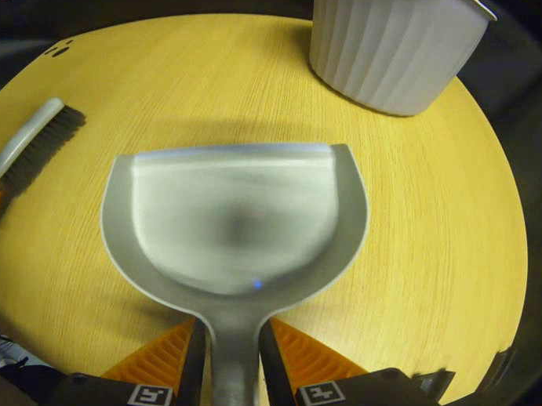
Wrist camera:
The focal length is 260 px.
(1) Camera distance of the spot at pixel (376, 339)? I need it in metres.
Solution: It's about 0.158 m away.
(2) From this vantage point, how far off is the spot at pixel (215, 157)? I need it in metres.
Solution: I'd estimate 0.185 m.
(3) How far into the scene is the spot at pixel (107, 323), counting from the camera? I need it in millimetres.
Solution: About 142 mm from the camera.
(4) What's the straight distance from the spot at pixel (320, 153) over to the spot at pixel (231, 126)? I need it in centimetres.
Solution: That's roughly 9.7 cm.
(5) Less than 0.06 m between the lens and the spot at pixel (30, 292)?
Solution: no
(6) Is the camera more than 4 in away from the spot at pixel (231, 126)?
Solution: yes
